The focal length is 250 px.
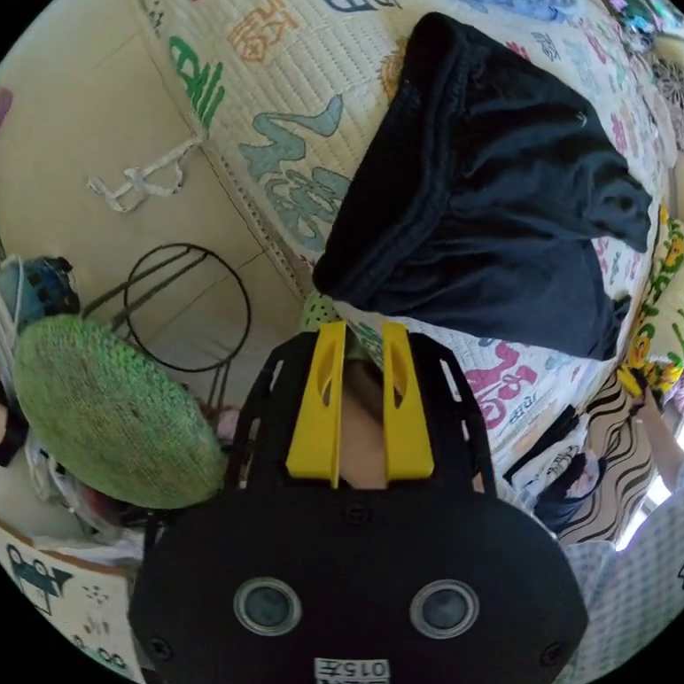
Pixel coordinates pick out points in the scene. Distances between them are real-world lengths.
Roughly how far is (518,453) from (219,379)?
2.648ft

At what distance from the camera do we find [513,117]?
13.6cm

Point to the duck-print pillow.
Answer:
(667, 300)

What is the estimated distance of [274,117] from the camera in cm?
13.8

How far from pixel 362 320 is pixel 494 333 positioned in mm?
149

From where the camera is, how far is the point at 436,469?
0.062 m

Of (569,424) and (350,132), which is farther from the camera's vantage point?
(569,424)

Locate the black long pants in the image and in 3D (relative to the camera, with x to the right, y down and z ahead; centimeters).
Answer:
(501,204), at (14.7, -12.6, 17.7)

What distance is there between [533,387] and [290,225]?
17.35 inches

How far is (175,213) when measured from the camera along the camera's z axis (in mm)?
444

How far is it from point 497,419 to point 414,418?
35.8 cm

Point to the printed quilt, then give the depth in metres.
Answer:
(291,105), 0.127 metres

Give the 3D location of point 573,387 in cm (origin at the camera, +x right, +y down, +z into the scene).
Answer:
(56.4, 12.9, 44.1)

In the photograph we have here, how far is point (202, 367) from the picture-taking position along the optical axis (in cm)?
63.1

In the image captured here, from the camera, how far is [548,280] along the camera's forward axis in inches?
8.63

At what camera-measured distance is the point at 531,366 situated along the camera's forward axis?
310 mm

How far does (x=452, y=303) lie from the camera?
19.9 centimetres

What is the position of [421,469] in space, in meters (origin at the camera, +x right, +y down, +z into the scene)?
(0.021, 0.036, 0.063)

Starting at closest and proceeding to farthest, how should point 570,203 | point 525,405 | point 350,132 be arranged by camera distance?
1. point 350,132
2. point 570,203
3. point 525,405

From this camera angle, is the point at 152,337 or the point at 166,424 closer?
the point at 166,424
